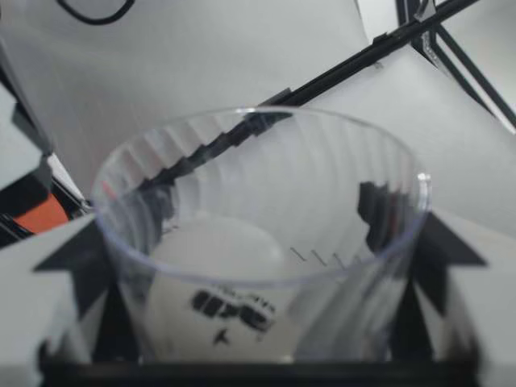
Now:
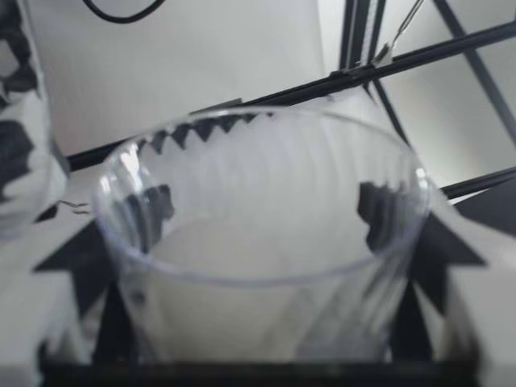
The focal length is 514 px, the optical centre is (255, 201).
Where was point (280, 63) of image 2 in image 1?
[319, 43]
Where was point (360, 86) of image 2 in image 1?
[408, 44]
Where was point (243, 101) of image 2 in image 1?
[291, 90]
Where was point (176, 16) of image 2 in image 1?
[208, 24]
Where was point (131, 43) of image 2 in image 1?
[171, 61]
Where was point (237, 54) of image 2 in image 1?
[275, 45]
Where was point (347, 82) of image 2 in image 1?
[393, 44]
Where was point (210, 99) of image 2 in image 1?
[259, 96]
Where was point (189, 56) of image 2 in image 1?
[229, 60]
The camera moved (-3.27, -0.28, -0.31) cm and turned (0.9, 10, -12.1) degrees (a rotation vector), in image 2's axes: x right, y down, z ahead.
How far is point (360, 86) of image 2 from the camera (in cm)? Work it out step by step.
Same point in image 1: (408, 44)
Lens distortion: small
Without the rotation = (408, 44) rotated by (-0.9, -10, 12.1) degrees = (341, 84)
Parallax in x = 341 - 360 = -19 px
Pixels from centre = 341 - 255 = 86 px
Depth = (focal length · move right - pixels from centre · move ahead) / parallax = (514 · (-3.27) - 86 · (-0.31)) / (-19) = (-1680.78 - (-26.66)) / (-19) = -1654.12 / (-19) = 87.1 cm
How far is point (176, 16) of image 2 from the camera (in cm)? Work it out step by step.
Same point in image 1: (208, 24)
Lens distortion: small
Without the rotation = (208, 24) rotated by (-0.9, -10, 12.1) degrees = (155, 13)
Parallax in x = 155 - 176 = -21 px
Pixels from centre = 155 - 255 = -100 px
Depth = (focal length · move right - pixels from centre · move ahead) / parallax = (514 · (-3.27) - (-100) · (-0.31)) / (-21) = (-1680.78 - 31) / (-21) = -1711.78 / (-21) = 81.5 cm
